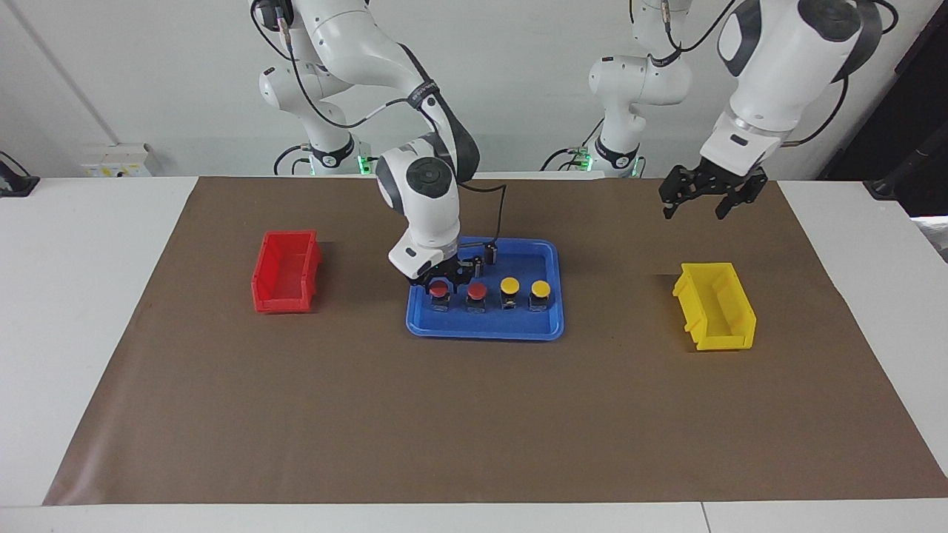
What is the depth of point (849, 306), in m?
1.030
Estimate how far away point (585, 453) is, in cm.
83.3
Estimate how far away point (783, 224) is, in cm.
117.3
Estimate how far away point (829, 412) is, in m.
0.887
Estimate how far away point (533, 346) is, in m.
0.955
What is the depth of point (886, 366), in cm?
95.1
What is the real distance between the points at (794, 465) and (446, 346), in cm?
68.2
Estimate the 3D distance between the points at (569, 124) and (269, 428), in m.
1.560
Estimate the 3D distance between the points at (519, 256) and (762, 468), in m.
0.628
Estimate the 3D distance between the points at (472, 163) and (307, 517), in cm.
66.0
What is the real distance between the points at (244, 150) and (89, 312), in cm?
111.3
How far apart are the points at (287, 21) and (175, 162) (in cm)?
150.2
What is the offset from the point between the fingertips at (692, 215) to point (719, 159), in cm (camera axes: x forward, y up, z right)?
-18.6, 5.1, -5.4
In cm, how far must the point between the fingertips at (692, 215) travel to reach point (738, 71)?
25.0
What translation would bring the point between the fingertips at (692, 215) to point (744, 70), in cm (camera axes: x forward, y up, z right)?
-19.3, 16.3, -2.5
